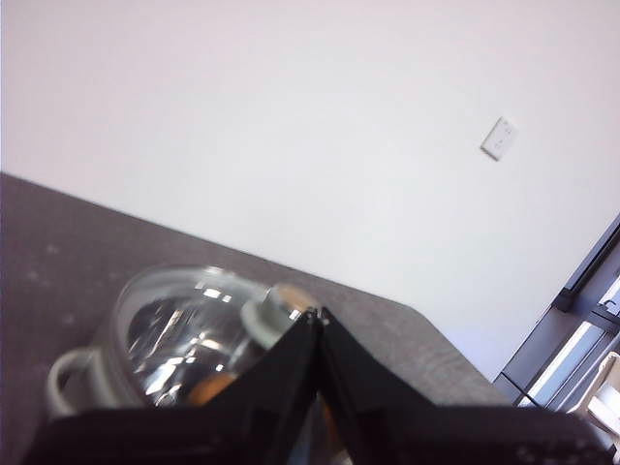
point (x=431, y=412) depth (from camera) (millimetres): 56
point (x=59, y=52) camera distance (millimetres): 655
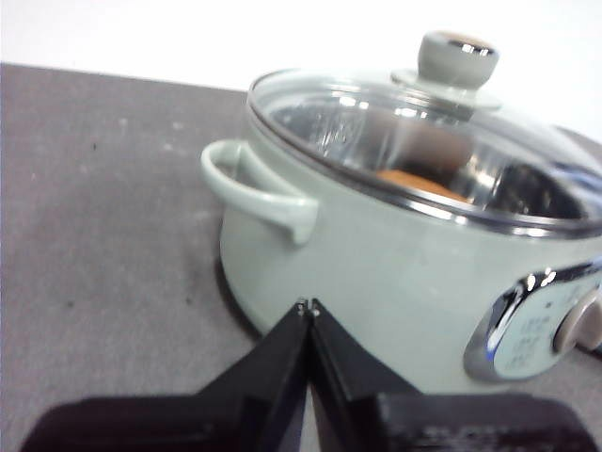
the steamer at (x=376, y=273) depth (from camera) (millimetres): 201
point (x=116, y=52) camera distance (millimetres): 678
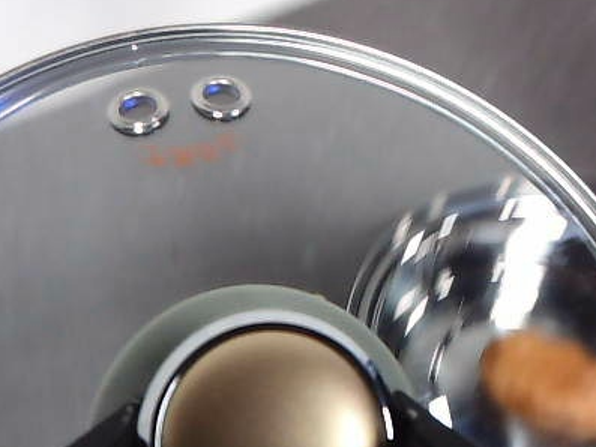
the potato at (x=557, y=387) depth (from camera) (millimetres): 432
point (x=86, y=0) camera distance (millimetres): 729
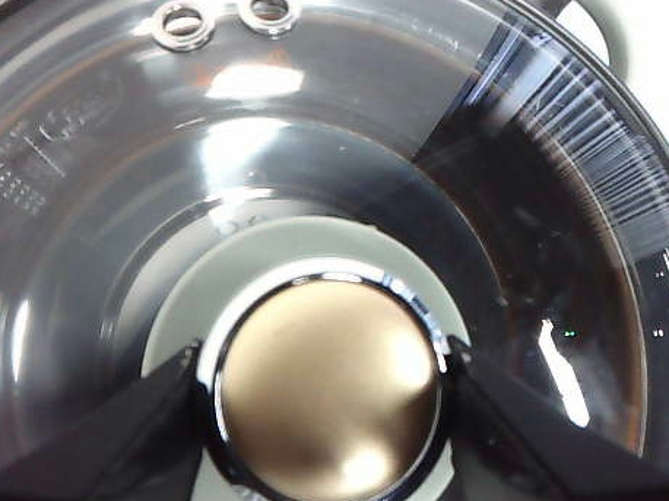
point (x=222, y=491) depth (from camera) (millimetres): 125
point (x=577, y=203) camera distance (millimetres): 181
